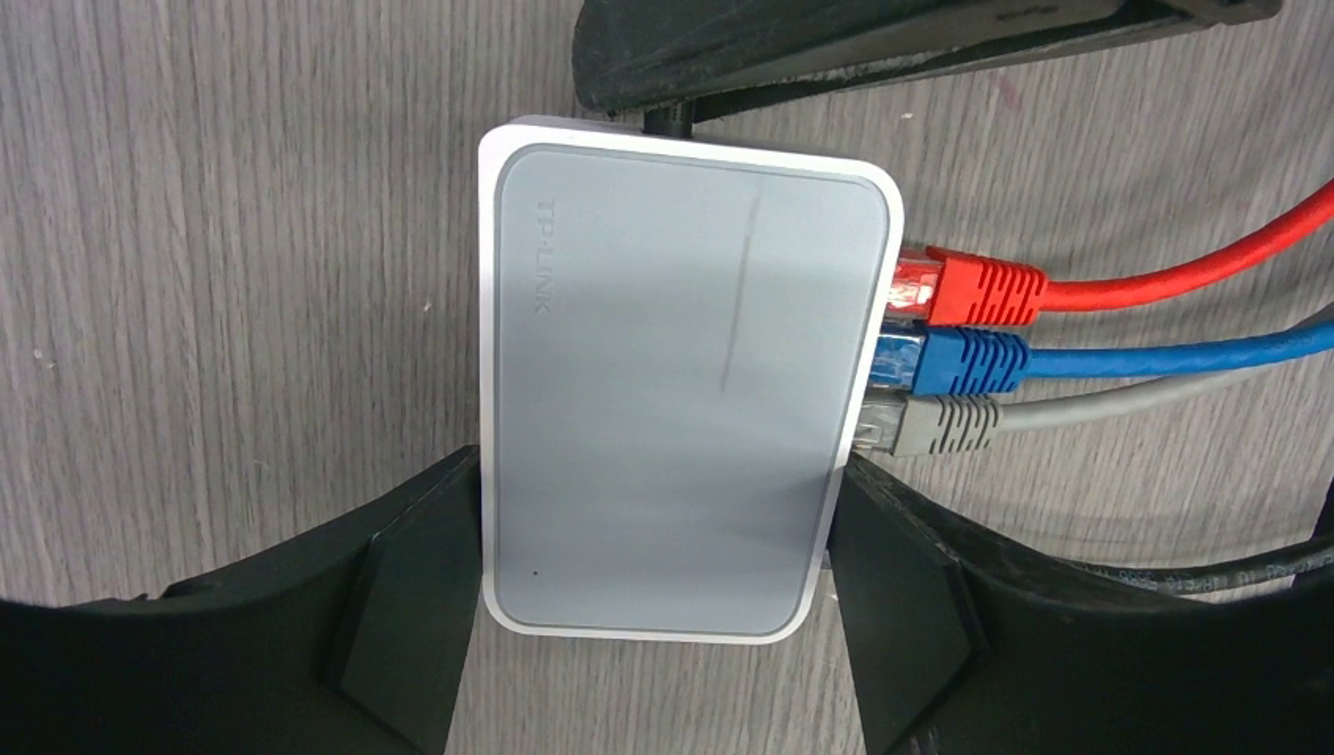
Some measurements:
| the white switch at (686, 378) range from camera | 12 cm |
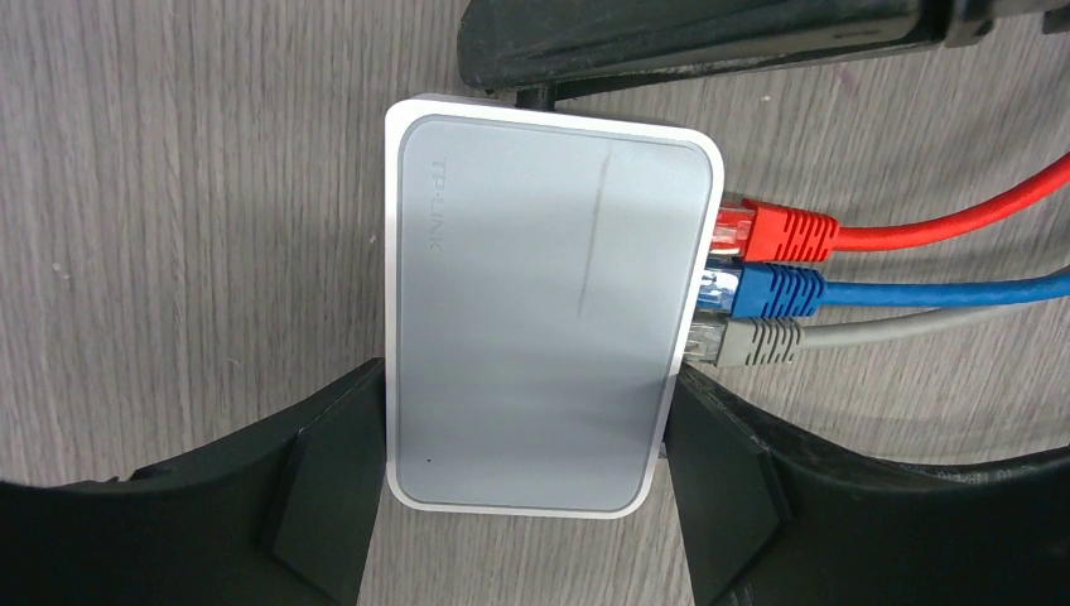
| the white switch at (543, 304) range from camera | 12 cm |
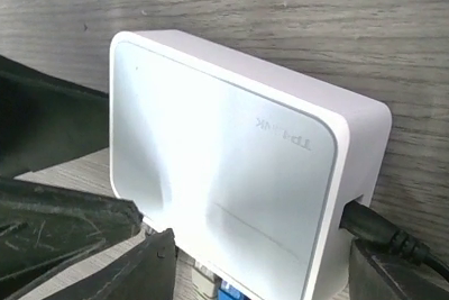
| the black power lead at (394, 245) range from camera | 13 cm |
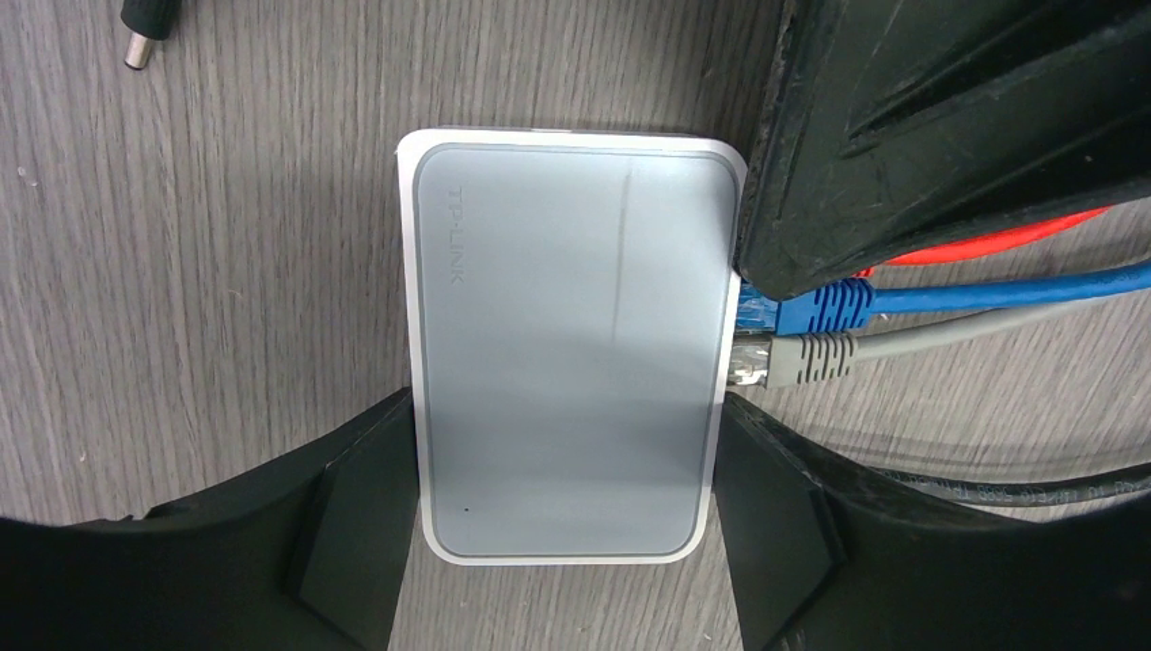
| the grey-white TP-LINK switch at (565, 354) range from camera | 13 cm |
